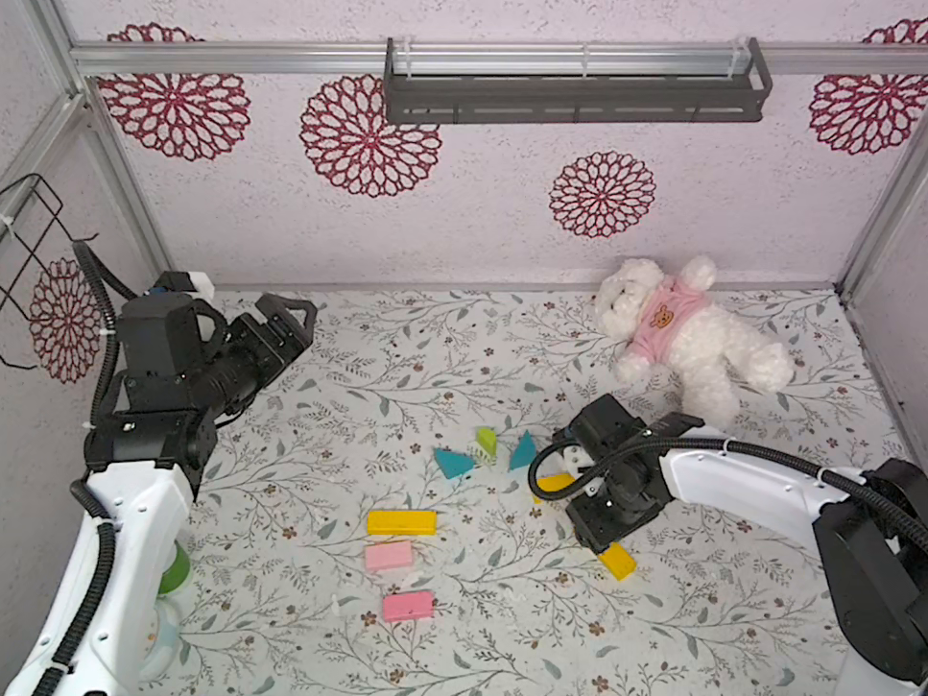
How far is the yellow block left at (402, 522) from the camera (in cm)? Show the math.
Edges: (365, 522), (440, 522)
Actual span ≈ 10.1 cm
Span in pixels = 440 - 365 = 75 px
Focal length ≈ 710 px
Depth = focal length * actual span / span in pixels = 710 * 10.1 / 75 = 95.6 cm
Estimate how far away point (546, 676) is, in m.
0.839
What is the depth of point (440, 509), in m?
0.973
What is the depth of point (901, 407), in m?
1.137
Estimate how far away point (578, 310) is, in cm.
121.1
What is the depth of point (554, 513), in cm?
97.3
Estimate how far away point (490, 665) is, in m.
0.846
